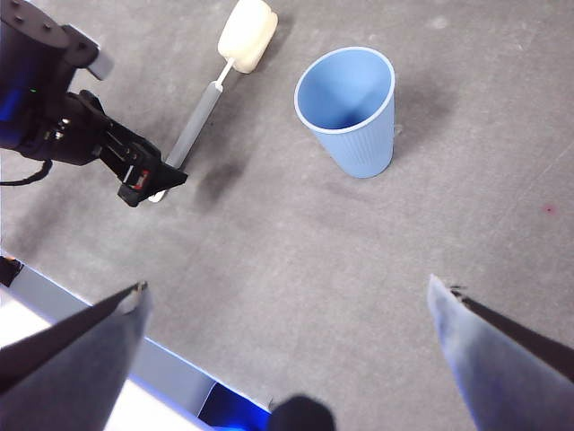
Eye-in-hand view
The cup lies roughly 12 in from the fingertips.
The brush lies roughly 16 in from the fingertips.
